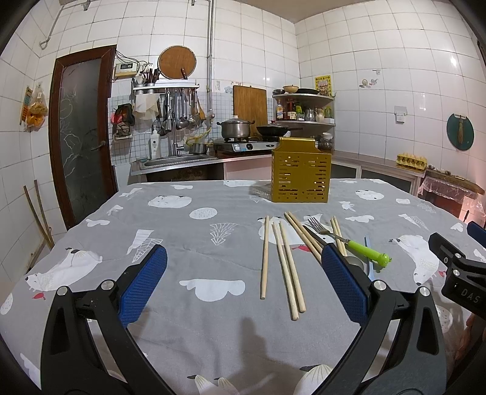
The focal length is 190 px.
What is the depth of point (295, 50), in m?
2.008
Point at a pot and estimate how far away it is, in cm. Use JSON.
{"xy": [235, 129], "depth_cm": 145.2}
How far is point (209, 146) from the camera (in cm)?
168.0
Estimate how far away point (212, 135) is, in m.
1.735
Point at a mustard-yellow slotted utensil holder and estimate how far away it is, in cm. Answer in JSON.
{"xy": [300, 171], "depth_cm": 45.2}
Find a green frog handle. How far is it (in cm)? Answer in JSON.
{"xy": [361, 248], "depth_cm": 24.1}
